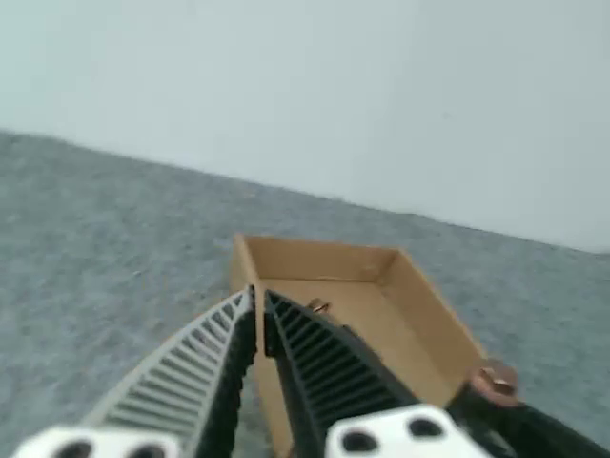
How far is the surface at [414, 298] from me, looking through this camera (millimetres)? No need to be exact.
377
Which is the far one, the surface at [302, 335] or the surface at [391, 41]?
surface at [391, 41]
Tell me how far into the scene the surface at [144, 36] sits, measured from the camera. Use millimetres. No need to be exact.
436
